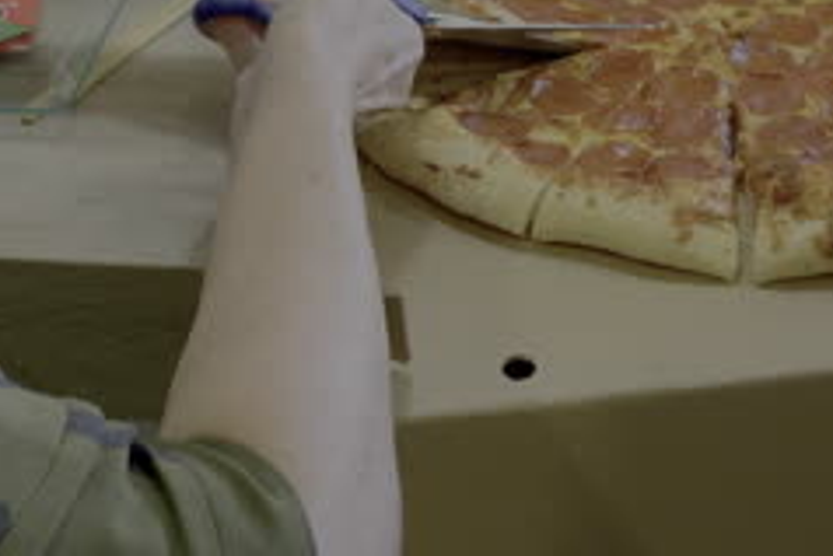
the surface at (635,57) / the scissors @ (407,8) distance	7.7 inches
distant one of the pepperoni pizza @ (747,64), the scissors @ (407,8)	The pepperoni pizza
farther of the surface at (635,57) and the surface at (778,351)	The surface at (635,57)
the surface at (460,204) camera range	39.4 inches
the surface at (85,201) distance from viewpoint	39.8 inches
measured distance the pepperoni pizza @ (747,64) to the surface at (85,201)	15.8 inches
